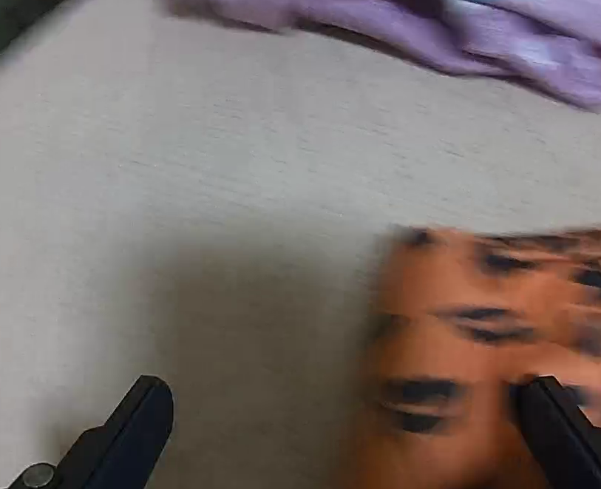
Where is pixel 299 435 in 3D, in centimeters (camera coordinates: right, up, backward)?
(-0.1, -5.6, -12.7)

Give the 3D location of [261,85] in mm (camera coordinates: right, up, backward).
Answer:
(-22, 86, -236)

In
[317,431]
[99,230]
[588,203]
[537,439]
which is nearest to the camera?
[537,439]

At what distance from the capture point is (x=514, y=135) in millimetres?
190

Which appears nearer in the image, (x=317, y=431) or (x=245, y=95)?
(x=317, y=431)

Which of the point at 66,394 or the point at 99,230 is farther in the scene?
the point at 99,230

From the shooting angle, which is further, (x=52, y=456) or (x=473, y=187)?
(x=473, y=187)

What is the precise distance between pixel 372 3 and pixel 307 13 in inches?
1.45

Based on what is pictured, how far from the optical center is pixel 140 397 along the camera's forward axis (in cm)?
9.6

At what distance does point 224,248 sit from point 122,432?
0.096 metres

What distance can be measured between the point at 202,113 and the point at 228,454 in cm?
16.9

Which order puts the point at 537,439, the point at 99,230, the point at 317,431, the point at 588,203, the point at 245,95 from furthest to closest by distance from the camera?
the point at 245,95
the point at 99,230
the point at 588,203
the point at 317,431
the point at 537,439

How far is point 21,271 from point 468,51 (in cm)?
23.5

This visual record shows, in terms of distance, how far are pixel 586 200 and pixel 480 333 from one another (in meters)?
0.099

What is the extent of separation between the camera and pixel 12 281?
0.181 m

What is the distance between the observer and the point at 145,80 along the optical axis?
0.262 meters

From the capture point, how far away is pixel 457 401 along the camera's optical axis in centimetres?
10.2

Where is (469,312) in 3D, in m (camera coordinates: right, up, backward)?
(0.045, -0.018, -0.115)

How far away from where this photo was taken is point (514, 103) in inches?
7.99

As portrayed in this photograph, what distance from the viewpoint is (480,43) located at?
188mm

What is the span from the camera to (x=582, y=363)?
10.1 centimetres

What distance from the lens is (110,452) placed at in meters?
0.078

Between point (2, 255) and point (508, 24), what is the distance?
0.889ft
